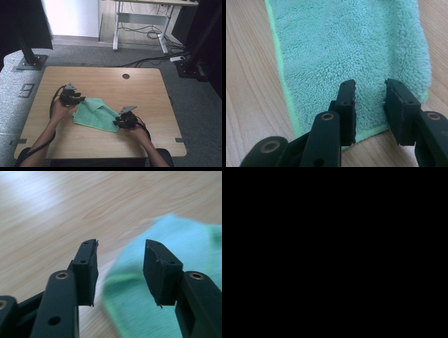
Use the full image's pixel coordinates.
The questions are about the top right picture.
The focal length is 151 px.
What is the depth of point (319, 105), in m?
0.098
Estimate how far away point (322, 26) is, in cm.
13.9
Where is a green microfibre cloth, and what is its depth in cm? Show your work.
Pixel: (349, 52)
Endpoints: (278, 70), (431, 70)
Size in the image = 431 − 278 = 153 px
True size ≈ 11.3 cm
Depth = focal length × true size / size in the image = 151 × 11.3 / 153 = 11.2 cm
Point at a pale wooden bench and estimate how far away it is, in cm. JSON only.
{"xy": [242, 86], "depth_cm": 12.8}
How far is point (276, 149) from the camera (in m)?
0.052
